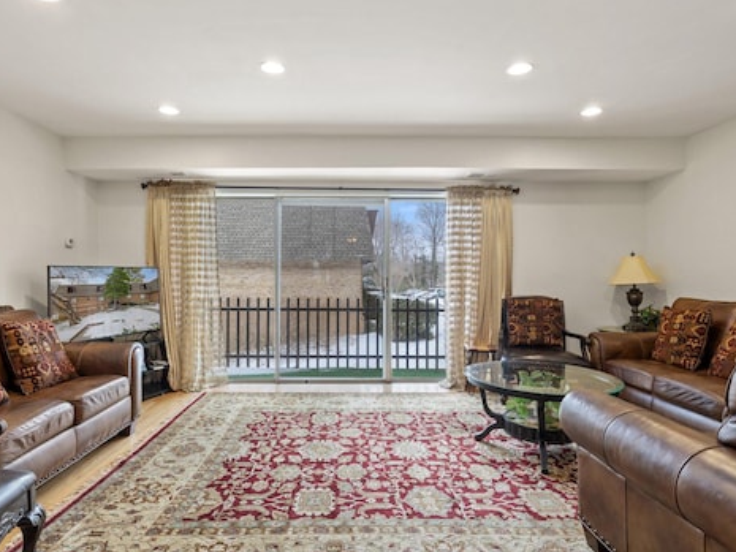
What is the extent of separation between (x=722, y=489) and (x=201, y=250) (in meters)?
4.21

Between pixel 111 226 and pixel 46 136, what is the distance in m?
1.04

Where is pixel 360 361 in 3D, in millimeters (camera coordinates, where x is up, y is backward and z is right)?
(-1042, -5265, -114)

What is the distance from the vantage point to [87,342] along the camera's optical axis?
338cm

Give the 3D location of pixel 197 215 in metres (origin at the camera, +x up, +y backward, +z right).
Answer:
(0.62, -4.36, -1.77)

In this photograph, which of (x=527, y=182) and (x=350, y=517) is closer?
(x=350, y=517)

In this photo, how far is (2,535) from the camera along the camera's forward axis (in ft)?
4.37

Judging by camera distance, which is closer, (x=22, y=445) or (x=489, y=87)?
(x=22, y=445)

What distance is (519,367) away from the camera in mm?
3326

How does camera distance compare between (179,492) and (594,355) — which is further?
(594,355)

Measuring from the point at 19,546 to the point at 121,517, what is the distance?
388 mm

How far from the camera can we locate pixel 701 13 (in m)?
2.31

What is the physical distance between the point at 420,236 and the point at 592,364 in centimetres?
206

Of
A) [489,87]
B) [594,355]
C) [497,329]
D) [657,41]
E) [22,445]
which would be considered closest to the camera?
[22,445]

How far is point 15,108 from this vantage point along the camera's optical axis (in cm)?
324

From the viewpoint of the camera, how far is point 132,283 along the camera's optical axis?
380cm

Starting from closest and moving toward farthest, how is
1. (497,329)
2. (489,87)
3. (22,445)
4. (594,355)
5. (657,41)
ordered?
(22,445)
(657,41)
(489,87)
(594,355)
(497,329)

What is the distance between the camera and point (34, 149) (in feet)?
11.6

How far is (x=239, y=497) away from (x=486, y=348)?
3061 millimetres

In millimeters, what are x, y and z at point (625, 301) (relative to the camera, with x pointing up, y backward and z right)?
(-279, -4890, 2752)

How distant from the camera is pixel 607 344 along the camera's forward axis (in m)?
3.78

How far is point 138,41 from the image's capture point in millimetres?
2379

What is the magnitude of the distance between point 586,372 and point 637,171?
231 cm
